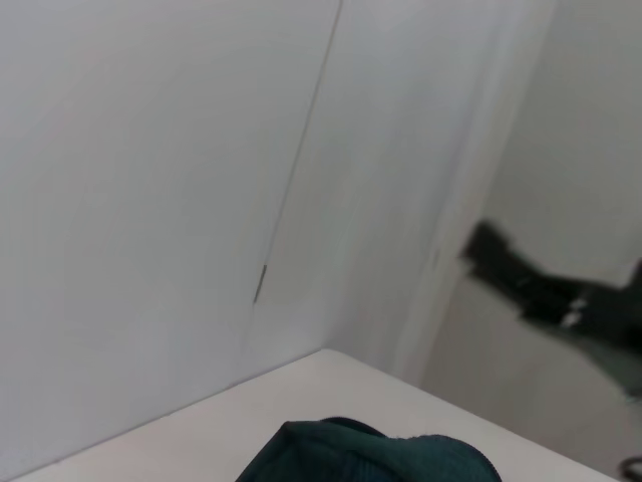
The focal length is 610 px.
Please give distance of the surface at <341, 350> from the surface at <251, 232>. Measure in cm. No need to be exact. Roughly 45 cm.
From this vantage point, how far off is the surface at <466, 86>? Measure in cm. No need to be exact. Roughly 108 cm.
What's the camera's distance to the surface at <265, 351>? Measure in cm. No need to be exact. Roughly 74 cm.
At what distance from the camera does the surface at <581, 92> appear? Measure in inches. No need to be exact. Roughly 63 in.
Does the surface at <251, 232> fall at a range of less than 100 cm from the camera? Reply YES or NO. YES.
